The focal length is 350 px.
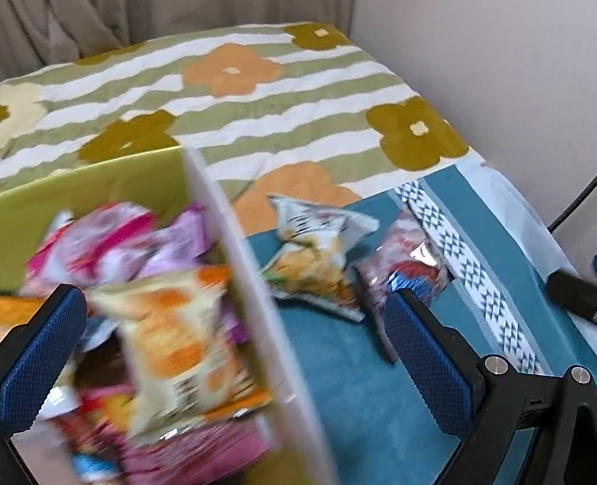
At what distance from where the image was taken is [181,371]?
0.20 meters

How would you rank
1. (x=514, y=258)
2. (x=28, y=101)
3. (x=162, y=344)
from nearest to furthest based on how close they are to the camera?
(x=162, y=344) → (x=514, y=258) → (x=28, y=101)

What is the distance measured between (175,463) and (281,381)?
3.99 inches

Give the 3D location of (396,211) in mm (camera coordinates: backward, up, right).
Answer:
(-471, 40, 135)

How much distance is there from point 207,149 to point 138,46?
0.60 m

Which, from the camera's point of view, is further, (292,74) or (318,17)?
(318,17)

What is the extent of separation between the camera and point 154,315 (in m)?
0.20

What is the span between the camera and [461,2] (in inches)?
32.02

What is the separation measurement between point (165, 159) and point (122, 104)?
2.250 feet

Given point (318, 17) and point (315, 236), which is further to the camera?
point (318, 17)

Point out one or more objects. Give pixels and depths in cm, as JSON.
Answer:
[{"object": "green box", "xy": [145, 187], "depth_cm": 31.3}]

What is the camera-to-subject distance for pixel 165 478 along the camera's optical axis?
20.3 centimetres

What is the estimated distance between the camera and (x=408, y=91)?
3.195ft

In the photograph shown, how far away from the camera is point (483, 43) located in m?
0.81

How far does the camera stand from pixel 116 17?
0.92 m

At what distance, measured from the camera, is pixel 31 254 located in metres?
0.29

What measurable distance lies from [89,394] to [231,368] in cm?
11.0

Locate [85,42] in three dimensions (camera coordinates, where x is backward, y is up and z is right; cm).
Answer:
(-90.0, 67.0, -70.8)
